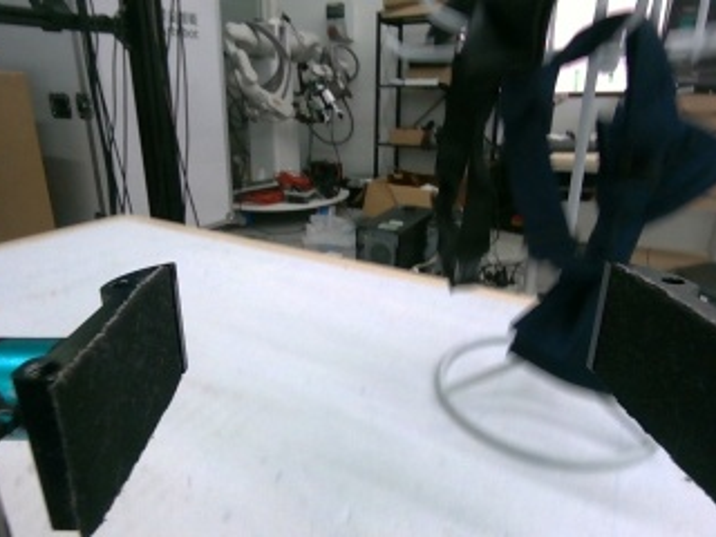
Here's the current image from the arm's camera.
Depth comparison of the spot at pixel [283, 124] and the spot at pixel [658, 484]: the farther is the spot at pixel [283, 124].
The distance from the camera to the spot at pixel [211, 222] comes out to 2.6 m.
The estimated distance from the spot at pixel [374, 63] to the spot at pixel [227, 175] is 1.5 m.
From where the picture was taken, the spot at pixel [66, 68] is about 2.0 m away.
The spot at pixel [227, 175] is farther from the camera than the spot at pixel [189, 453] by 2.4 m.
The spot at pixel [374, 63] sits 3.4 m from the camera.
Straight-line distance, the spot at pixel [189, 453] to the spot at pixel [211, 222]: 2.5 m.
The Euclidean distance from the spot at pixel [658, 484] to the spot at pixel [66, 68] measures 2.4 m.
